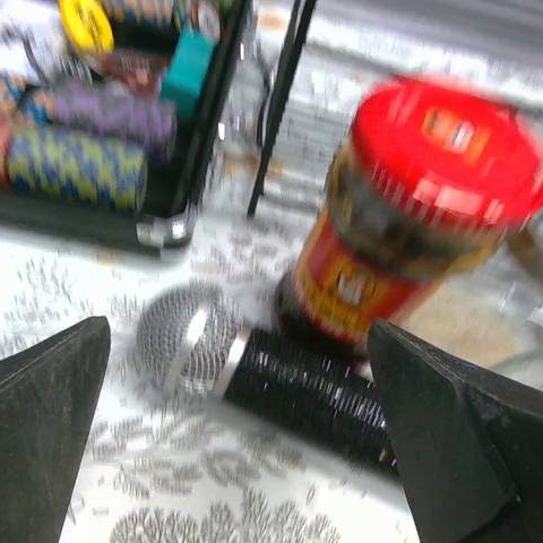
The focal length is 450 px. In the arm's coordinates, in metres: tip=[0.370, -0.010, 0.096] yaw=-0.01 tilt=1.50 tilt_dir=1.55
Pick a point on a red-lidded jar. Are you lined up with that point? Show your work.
Red-lidded jar: at (439, 174)
Where the gripper would land if lowered vertically: (220, 379)
Offset right in the image ≈ 0.049 m
Offset up in the image ≈ 0.026 m
Image right, in the arm's axes = (cos(yaw), sin(yaw)) = (cos(-0.01), sin(-0.01)) = (1.000, -0.010)
Image up, in the arm's axes = (-sin(yaw), cos(yaw)) = (0.010, 1.000)
Move = offset right × image right + offset up × image up = 0.049 × (1.000, -0.010) + 0.026 × (0.010, 1.000) = (0.049, 0.026) m
Goal = tip + move = (0.370, -0.010) + (0.049, 0.026) = (0.419, 0.016) m
Length of the move = √(0.049² + 0.026²) = 0.055 m
Lined up (within 0.02 m)? 0.055 ≥ 0.02, so no
